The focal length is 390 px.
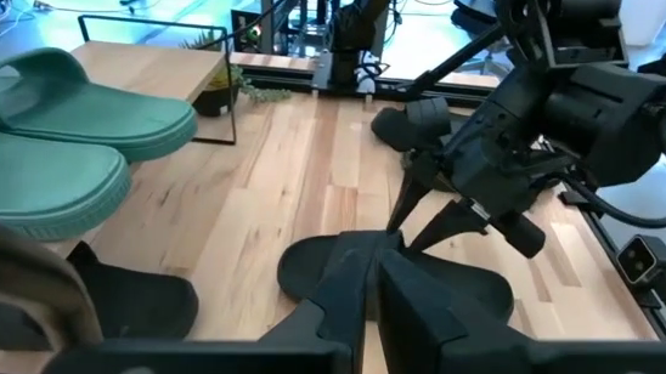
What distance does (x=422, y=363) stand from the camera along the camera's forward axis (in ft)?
0.214

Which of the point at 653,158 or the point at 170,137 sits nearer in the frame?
the point at 653,158

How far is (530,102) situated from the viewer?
314mm

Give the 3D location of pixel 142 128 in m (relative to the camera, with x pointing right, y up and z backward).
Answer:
(-0.159, 0.049, -0.331)

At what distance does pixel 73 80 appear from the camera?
15.16 inches

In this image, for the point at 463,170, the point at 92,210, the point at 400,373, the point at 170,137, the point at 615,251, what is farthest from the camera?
the point at 615,251

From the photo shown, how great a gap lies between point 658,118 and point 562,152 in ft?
0.195

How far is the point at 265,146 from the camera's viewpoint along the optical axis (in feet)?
2.127

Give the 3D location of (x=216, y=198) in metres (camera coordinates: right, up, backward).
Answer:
(-0.157, -0.016, -0.536)

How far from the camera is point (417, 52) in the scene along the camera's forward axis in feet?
9.662

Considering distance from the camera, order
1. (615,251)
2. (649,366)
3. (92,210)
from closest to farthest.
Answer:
(649,366) < (92,210) < (615,251)

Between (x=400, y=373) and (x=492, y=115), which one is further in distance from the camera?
(x=492, y=115)

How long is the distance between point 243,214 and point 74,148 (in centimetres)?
24.0

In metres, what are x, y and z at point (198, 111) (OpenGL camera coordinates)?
(-0.238, 0.134, -0.703)

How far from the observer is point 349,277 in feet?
0.271

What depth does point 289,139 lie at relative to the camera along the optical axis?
2.199ft

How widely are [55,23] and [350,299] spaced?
427.2cm

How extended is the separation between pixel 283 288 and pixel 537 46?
0.317 meters

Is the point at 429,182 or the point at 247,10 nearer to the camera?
the point at 429,182

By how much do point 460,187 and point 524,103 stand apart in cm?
9.0

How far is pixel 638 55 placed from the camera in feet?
12.666

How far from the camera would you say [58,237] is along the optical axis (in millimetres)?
254

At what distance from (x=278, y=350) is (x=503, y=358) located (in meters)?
0.024
